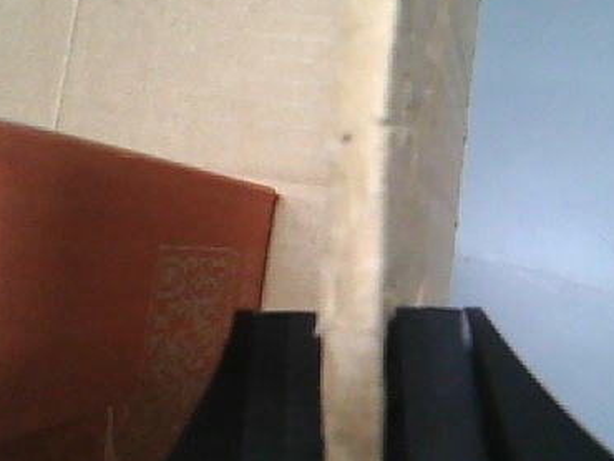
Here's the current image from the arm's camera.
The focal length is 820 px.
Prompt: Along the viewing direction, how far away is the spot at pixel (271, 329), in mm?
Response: 105

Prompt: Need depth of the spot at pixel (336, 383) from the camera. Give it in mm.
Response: 93

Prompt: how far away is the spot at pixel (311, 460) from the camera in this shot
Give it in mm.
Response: 85

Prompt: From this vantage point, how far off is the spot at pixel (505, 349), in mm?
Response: 100

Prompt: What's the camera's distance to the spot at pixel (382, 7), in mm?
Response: 93

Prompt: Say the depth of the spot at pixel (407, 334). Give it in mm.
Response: 99

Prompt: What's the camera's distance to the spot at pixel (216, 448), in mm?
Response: 86

